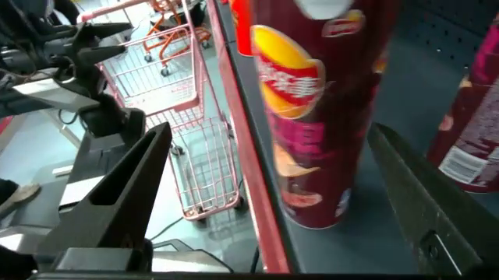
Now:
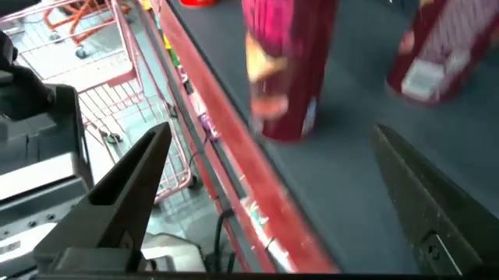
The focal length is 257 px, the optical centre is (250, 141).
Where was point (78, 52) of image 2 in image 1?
[163, 71]
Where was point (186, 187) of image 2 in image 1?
[233, 207]
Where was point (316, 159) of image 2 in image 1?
[322, 236]
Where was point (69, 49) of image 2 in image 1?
[156, 68]
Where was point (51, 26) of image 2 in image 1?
[147, 48]
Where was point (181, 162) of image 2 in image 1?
[231, 183]
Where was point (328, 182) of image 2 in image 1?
[328, 266]
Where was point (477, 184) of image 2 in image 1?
out of view
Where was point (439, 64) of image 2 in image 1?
[480, 157]
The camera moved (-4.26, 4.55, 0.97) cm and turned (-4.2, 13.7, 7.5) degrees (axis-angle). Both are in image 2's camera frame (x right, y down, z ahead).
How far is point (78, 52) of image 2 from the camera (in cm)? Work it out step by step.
Match in image 1: (163, 71)
Lens distortion: small
With the camera's turn undone = (163, 71) rotated by (4.2, -13.7, -7.5) degrees = (72, 58)
Parallax in x = 72 - 78 = -6 px, too small to triangulate
Estimated depth: about 184.3 cm
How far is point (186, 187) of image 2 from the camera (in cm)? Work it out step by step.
Match in image 1: (233, 207)
Lens distortion: small
With the camera's turn undone = (233, 207) rotated by (4.2, -13.7, -7.5) degrees = (178, 195)
Parallax in x = 178 - 186 = -8 px, too small to triangulate
Estimated depth: about 116.4 cm
